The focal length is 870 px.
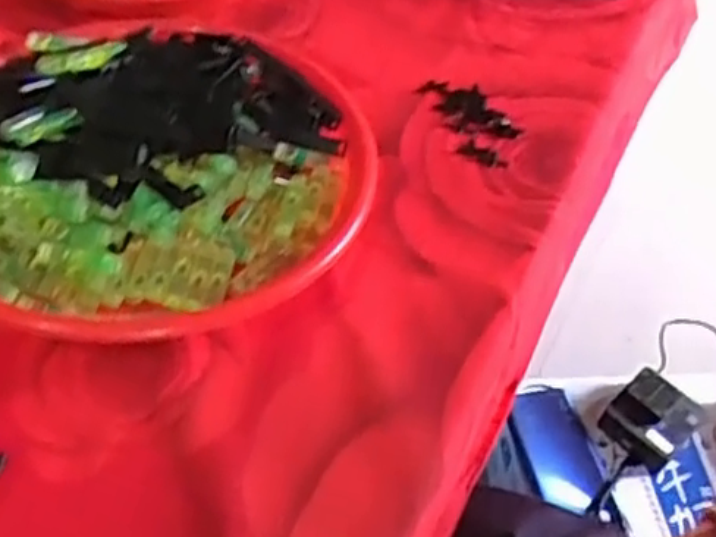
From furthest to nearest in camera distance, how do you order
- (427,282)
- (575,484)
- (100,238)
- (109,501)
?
(575,484)
(427,282)
(100,238)
(109,501)

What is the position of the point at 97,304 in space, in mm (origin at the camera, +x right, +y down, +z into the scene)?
(-125, 17, 418)

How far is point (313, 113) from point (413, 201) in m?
0.076

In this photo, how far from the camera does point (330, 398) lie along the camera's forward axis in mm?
423

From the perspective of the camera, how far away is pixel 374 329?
0.445 meters

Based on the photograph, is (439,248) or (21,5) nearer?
(439,248)

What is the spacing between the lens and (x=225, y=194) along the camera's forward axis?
1.528ft

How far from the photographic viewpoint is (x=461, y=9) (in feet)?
2.062

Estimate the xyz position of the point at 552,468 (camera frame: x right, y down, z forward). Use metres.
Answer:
(0.175, 0.179, 0.810)

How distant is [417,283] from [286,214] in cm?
7.8

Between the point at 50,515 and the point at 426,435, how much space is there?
16.6 cm

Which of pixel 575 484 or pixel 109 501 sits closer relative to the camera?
pixel 109 501

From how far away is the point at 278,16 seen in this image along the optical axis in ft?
1.969

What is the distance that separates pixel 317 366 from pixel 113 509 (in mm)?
114

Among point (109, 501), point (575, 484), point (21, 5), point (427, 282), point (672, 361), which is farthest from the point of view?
point (672, 361)

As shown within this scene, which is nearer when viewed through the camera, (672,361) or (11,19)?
(11,19)

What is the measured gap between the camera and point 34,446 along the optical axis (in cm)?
38.2

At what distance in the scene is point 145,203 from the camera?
429 mm

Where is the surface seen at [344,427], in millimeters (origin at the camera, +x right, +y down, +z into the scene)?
(-7, 74, 418)

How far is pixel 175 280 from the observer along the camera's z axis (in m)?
0.432

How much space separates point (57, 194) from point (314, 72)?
0.579 feet

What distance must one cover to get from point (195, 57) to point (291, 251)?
0.449 feet

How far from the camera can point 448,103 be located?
558mm
